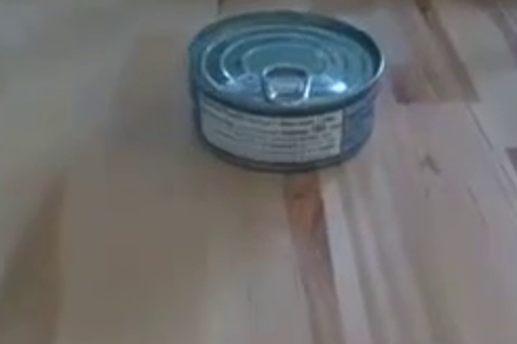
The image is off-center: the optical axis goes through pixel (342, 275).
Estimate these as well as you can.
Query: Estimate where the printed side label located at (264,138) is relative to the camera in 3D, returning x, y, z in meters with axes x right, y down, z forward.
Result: (-0.038, -0.057, 0.286)
